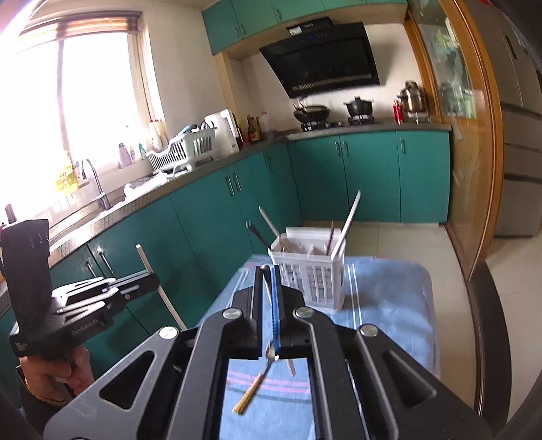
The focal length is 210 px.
Question: Looking at this photo, what's the depth of the spot at 176,255?
(A) 76.3 cm (B) 175.5 cm (C) 115.8 cm (D) 50.3 cm
Answer: A

Question: the camera and the spot at 300,389 less than 10 cm apart?
(A) Yes (B) No
Answer: B

Question: Give me the range from the camera to the spot at 264,385.
(A) 29.3 cm (B) 11.6 cm (C) 18.4 cm
Answer: A

Question: depth check: the spot at 305,371 beyond the spot at 429,146?
(A) Yes (B) No
Answer: B

Question: Estimate depth: the spot at 184,125.
(A) 323.8 cm (B) 88.8 cm (C) 210.4 cm (D) 136.7 cm
Answer: D

Question: How much is the distance from the spot at 184,125 to the spot at 319,111?
(A) 209.3 cm (B) 105.9 cm
Answer: B

Question: How far away does the spot at 319,111 sit from the point where this was shot?
(A) 74.6 cm (B) 148.6 cm
Answer: B

